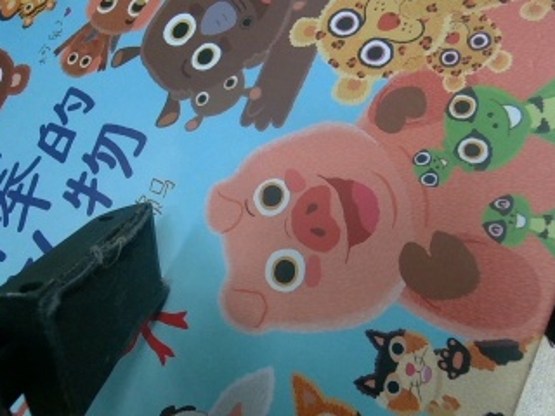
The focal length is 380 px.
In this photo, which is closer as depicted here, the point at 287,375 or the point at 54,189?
the point at 287,375

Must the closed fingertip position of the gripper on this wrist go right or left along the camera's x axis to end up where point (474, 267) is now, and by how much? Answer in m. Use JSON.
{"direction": "right", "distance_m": 0.028}

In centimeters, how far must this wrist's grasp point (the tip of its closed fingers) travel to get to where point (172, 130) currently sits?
6.1

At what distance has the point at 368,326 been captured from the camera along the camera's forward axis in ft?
0.282

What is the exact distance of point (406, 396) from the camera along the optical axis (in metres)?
0.081

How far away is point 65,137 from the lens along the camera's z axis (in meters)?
0.146

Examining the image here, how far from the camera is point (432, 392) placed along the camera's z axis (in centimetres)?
7.9

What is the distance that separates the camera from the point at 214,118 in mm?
119

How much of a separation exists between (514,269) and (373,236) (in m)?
0.031

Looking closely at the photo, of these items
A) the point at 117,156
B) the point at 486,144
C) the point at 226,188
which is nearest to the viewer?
the point at 486,144

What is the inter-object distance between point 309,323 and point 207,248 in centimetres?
3.6

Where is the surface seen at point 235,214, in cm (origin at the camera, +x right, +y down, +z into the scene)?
(-1.2, 0.2, 10.6)

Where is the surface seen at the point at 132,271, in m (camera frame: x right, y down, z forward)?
(-0.030, 0.013, 0.080)

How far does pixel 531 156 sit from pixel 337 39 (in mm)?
62

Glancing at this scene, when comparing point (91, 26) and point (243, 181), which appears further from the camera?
point (91, 26)

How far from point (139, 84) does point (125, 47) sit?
0.77 inches

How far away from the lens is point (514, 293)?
78mm

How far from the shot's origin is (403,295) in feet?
0.280

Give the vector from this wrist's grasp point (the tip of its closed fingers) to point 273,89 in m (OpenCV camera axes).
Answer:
(-0.018, -0.043, 0.001)

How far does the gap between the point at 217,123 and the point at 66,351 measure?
0.248 ft

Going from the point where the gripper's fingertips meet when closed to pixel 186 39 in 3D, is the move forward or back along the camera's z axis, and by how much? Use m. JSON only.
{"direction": "forward", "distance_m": 0.021}

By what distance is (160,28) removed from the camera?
140mm

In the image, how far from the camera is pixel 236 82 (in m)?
0.120

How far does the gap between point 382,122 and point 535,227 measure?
0.043 m

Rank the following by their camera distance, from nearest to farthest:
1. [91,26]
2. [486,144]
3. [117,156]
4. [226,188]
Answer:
[486,144] → [226,188] → [117,156] → [91,26]

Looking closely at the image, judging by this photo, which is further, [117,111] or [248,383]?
[117,111]

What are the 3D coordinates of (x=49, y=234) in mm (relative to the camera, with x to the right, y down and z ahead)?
(-74, 9, 127)
